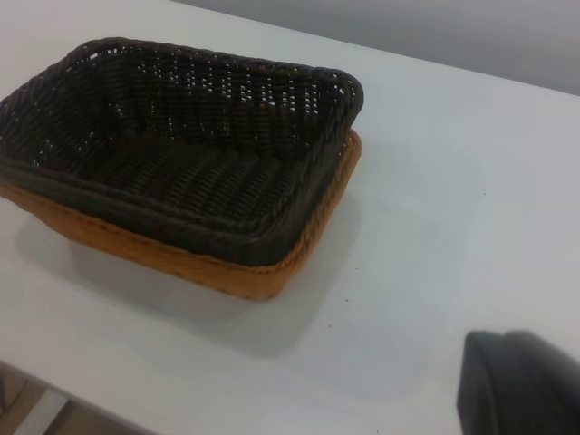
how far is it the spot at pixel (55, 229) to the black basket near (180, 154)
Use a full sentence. The vector from the spot at pixel (55, 229) to the black basket near (180, 154) has a length of 14.5 centimeters.
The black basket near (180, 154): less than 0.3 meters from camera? no
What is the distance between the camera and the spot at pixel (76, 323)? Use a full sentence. The estimated depth of the spot at pixel (76, 323) from the camera is 45.5 centimeters.
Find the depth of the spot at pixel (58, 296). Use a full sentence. In this image, the depth of the spot at pixel (58, 296) is roughly 47.1 centimeters.
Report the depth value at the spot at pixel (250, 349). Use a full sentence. From the lens, the spot at pixel (250, 349) is about 43.9 centimeters away.
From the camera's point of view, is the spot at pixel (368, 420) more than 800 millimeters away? no
